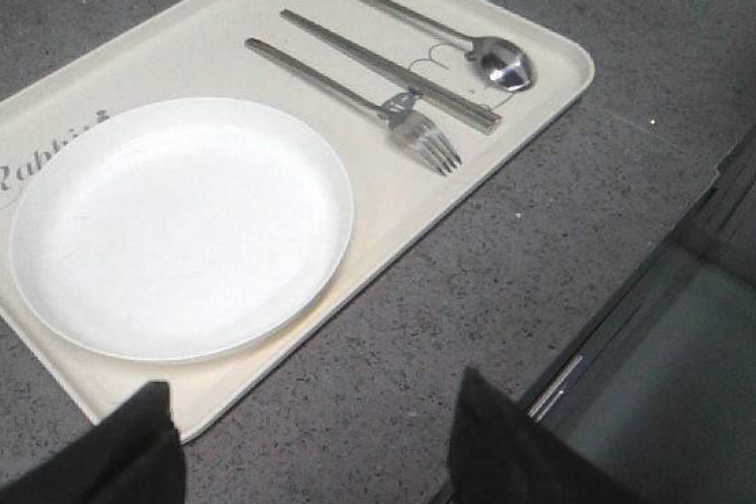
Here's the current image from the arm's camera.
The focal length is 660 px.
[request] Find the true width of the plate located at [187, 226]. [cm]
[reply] 18.2 centimetres
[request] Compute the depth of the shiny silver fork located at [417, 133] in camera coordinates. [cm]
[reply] The camera is 39.5 centimetres from the shiny silver fork located at [417, 133].
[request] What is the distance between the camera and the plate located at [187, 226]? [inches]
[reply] It's 14.8 inches away.
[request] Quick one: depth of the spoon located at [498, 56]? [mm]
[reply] That's 438 millimetres.
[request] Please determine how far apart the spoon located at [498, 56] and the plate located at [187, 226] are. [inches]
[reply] I'd say 9.1 inches.
